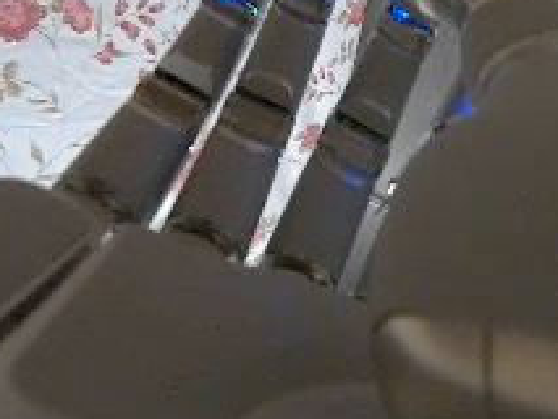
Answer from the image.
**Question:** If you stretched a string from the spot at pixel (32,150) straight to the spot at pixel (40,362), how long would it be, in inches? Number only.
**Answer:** 25.9

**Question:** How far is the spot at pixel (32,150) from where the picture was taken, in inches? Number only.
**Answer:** 26.0

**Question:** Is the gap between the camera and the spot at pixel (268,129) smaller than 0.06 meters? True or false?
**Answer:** False

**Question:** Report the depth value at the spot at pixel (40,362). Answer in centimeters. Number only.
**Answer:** 5.8

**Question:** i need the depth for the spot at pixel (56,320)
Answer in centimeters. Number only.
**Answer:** 6.1

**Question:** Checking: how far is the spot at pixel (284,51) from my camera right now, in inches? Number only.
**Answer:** 4.6

